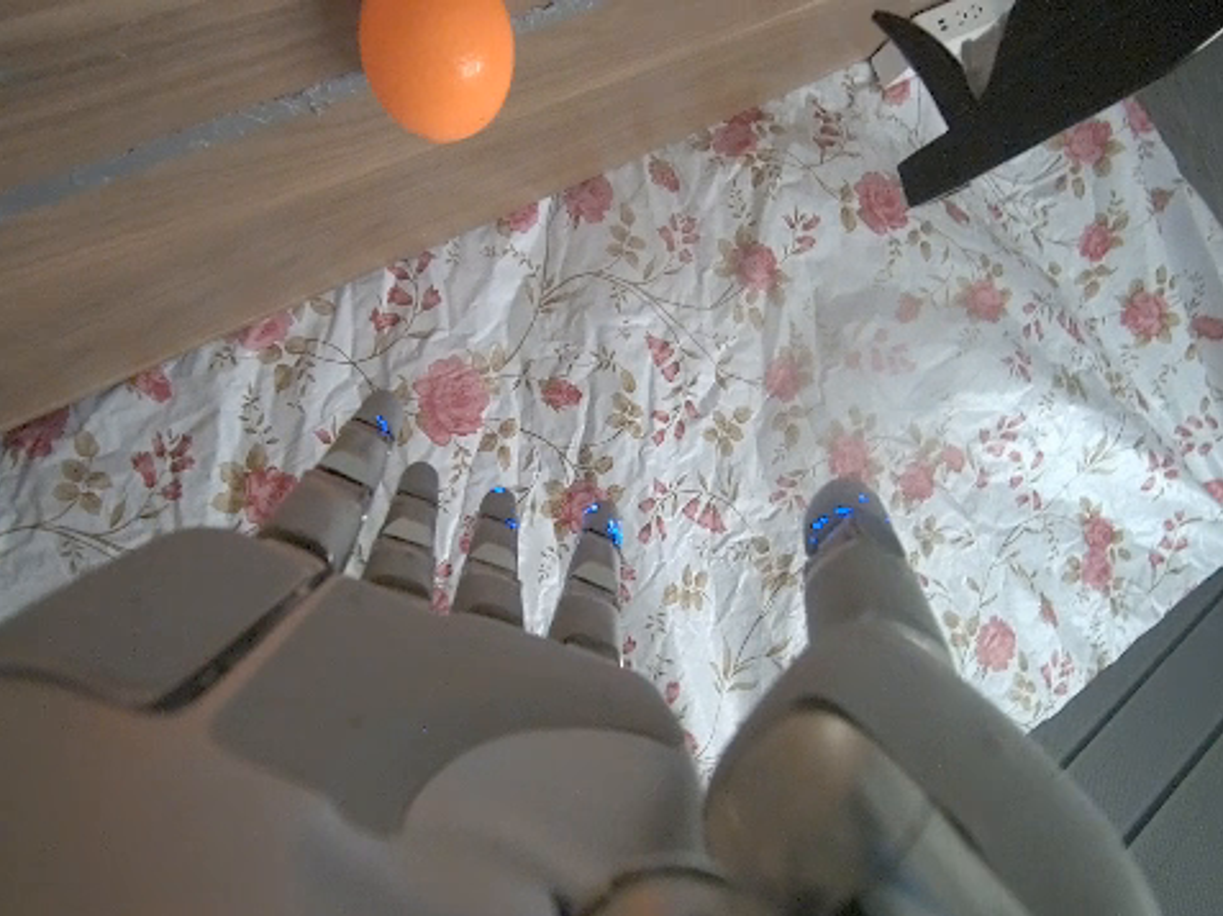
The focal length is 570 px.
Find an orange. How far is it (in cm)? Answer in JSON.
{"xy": [434, 42], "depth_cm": 26.0}
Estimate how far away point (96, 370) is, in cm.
46.6
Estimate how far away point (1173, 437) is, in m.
0.786
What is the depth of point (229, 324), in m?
0.512
